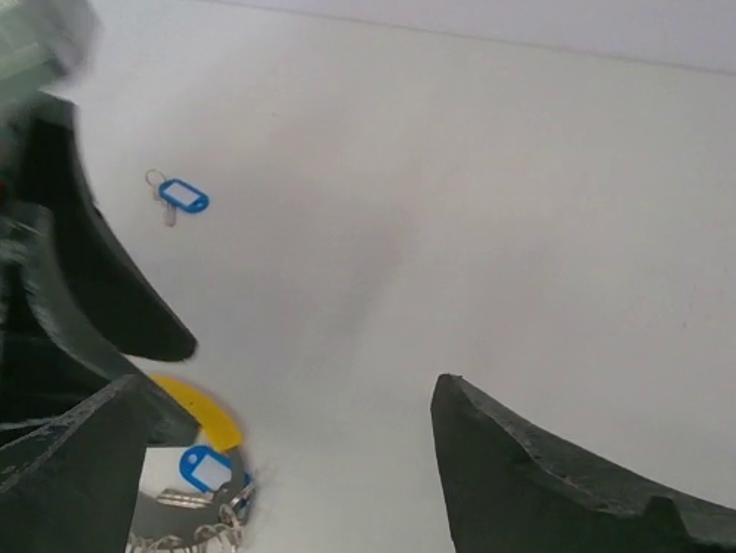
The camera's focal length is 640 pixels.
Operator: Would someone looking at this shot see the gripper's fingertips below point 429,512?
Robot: no
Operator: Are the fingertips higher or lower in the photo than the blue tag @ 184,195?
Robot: lower
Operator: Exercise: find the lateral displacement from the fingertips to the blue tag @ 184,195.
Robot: left by 0.086 m
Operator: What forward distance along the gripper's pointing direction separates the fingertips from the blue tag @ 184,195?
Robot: 0.311 m
